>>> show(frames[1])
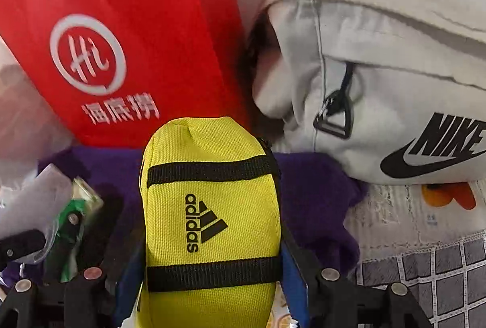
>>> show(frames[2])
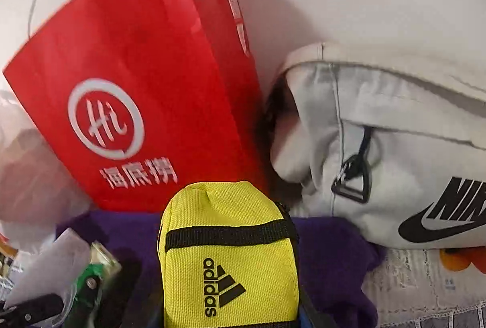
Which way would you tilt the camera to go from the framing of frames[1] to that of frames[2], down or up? up
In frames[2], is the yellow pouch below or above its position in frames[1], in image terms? below
